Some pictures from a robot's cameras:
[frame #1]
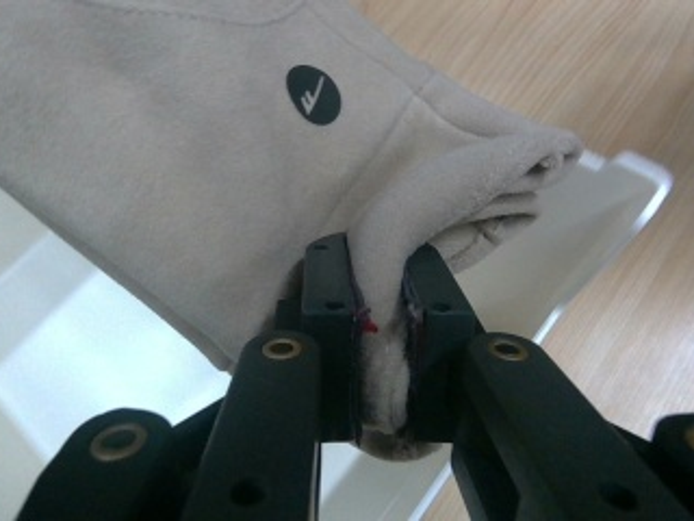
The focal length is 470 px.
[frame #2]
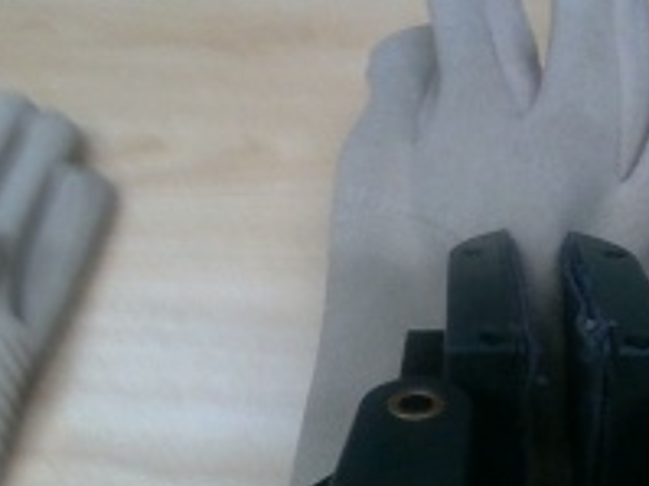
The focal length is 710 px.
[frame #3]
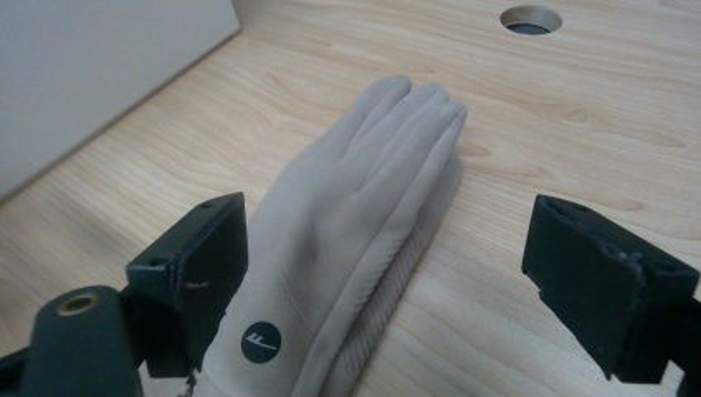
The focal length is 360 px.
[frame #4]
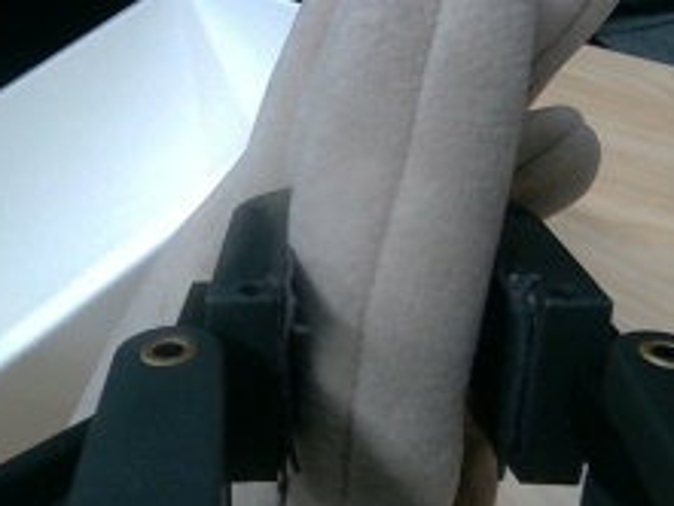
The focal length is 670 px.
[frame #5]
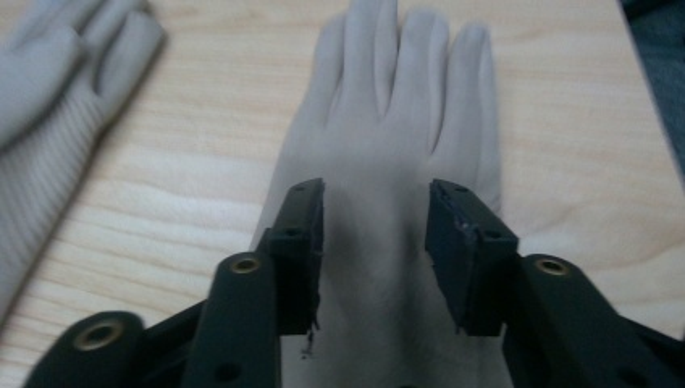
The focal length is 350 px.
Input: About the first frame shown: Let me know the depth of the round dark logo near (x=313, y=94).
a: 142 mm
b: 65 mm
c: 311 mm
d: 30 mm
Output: a: 142 mm
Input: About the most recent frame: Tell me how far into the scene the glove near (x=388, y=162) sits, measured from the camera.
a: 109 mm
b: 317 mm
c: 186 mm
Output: a: 109 mm
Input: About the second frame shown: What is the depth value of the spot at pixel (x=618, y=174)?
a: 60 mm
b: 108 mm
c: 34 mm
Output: b: 108 mm
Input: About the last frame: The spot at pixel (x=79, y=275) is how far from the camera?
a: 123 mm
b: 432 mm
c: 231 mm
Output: a: 123 mm
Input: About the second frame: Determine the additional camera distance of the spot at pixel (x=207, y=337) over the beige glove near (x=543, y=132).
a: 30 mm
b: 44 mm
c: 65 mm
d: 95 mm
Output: d: 95 mm
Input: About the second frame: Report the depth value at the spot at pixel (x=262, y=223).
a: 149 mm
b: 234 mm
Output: b: 234 mm
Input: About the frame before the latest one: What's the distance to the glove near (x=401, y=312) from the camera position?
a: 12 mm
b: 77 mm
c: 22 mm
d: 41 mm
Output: b: 77 mm
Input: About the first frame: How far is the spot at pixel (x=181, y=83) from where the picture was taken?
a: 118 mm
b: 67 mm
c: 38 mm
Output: a: 118 mm
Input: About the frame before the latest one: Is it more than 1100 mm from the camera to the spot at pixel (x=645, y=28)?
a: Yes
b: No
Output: a: Yes
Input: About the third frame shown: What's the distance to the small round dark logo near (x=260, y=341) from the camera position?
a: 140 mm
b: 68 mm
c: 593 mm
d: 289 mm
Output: a: 140 mm
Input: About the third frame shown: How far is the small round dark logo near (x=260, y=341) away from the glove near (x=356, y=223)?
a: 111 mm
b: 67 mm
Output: b: 67 mm
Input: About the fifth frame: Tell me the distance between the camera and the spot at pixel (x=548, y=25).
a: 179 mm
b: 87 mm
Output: a: 179 mm
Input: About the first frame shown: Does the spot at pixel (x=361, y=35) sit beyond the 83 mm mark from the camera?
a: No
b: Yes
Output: b: Yes
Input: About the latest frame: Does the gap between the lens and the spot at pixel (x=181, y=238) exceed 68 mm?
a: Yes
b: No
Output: a: Yes
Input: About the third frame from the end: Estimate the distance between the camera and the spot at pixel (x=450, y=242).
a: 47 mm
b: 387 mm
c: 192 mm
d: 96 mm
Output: c: 192 mm
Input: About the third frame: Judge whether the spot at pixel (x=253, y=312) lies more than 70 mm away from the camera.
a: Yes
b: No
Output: a: Yes
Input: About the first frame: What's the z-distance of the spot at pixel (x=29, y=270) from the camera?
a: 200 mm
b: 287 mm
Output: b: 287 mm
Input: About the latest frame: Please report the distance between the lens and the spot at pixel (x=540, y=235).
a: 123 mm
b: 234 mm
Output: a: 123 mm
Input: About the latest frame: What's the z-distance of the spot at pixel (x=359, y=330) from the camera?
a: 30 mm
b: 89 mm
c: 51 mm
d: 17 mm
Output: b: 89 mm
